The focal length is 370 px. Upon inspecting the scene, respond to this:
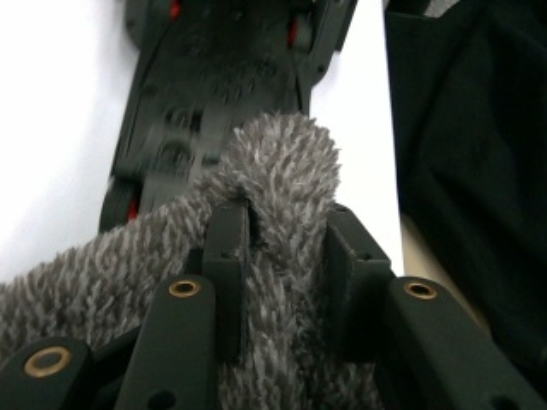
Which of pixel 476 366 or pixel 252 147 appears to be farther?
pixel 252 147

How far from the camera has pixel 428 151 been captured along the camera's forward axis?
275 millimetres

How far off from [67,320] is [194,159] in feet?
0.22

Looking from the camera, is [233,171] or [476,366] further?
[233,171]

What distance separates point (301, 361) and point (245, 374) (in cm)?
1.3

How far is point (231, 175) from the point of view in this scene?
92mm

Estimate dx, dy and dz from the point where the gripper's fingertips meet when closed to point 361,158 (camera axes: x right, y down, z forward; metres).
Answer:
(0.040, -0.029, 0.069)

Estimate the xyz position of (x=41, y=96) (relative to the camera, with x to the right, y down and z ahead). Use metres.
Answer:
(-0.103, -0.048, 0.156)

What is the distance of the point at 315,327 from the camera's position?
0.273 ft

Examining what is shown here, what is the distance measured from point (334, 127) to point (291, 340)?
125mm

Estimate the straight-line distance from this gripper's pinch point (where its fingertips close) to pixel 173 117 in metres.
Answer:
0.06

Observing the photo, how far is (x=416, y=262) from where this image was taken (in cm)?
28.2

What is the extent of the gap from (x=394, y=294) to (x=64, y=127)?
15.2 cm

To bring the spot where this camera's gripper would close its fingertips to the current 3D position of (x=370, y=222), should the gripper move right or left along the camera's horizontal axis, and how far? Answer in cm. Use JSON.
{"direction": "right", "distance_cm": 4.3}

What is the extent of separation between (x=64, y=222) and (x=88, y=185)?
0.02 meters

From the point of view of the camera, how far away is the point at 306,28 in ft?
0.52

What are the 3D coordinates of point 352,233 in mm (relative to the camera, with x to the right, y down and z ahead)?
(17, 6, 84)

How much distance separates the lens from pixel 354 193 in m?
0.18

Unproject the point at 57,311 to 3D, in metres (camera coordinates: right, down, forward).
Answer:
(-0.052, 0.026, 0.085)

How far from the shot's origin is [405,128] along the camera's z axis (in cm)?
28.7

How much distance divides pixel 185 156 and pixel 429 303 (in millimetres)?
95

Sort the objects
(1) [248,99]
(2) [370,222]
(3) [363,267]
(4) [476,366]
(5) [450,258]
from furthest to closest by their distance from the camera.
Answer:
(5) [450,258] → (2) [370,222] → (1) [248,99] → (3) [363,267] → (4) [476,366]

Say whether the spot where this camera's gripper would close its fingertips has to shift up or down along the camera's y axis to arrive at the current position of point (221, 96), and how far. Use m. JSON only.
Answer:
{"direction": "up", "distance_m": 0.050}

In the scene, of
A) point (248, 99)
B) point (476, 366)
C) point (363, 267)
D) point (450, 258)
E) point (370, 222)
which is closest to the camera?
point (476, 366)

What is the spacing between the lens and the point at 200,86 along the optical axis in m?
0.15

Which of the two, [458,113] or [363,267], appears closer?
[363,267]

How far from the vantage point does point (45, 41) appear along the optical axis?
0.528 feet
